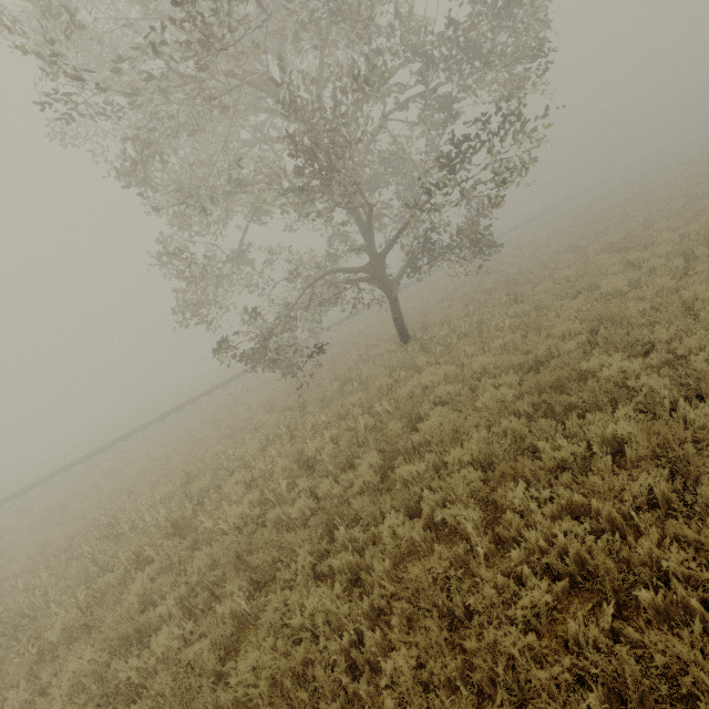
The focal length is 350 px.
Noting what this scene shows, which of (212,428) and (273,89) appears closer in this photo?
(273,89)

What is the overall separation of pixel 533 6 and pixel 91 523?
61.0 feet

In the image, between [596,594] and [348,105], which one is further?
[348,105]

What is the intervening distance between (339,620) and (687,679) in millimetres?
2947

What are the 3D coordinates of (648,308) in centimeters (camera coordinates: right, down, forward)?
(615, -96, 742)

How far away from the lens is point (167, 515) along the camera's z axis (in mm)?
8305

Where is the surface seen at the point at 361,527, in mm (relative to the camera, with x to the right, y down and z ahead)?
(111, 2663, 5445)

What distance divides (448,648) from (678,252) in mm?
12063

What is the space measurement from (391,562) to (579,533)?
91.0 inches

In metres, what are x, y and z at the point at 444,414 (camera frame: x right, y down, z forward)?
(1.69, 1.13, 6.63)

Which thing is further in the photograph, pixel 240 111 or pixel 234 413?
pixel 234 413

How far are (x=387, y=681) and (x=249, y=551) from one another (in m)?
3.51

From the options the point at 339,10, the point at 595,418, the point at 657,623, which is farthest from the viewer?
the point at 339,10

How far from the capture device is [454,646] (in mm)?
3506

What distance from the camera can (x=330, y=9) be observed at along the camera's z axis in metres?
8.13

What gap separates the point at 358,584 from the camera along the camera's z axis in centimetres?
473

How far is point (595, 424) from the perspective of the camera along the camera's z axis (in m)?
5.18

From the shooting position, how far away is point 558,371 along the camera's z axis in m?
6.47

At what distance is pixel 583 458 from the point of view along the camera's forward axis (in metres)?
5.03

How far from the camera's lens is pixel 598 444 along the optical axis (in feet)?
15.7

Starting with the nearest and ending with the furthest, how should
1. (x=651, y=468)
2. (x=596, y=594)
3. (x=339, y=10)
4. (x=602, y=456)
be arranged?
(x=596, y=594) → (x=651, y=468) → (x=602, y=456) → (x=339, y=10)

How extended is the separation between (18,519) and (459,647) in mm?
20329

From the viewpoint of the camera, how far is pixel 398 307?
43.5 ft
